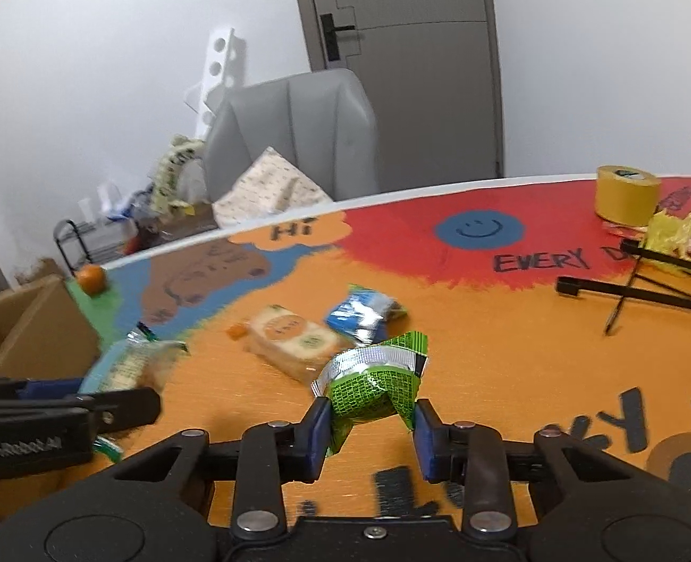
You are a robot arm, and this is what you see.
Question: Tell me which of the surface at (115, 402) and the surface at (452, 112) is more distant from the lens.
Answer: The surface at (452, 112)

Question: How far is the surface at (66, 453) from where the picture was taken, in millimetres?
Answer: Around 107 millimeters

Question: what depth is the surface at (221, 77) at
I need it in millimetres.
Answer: Around 1573 millimeters

